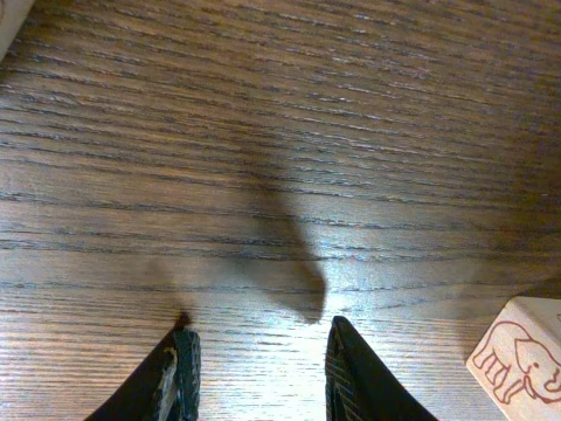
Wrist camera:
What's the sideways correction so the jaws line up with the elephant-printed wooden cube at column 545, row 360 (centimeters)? Right: 7.9 centimeters.
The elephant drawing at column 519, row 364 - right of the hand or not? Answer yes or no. Yes.
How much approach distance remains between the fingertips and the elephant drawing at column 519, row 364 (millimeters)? Around 5 millimeters.
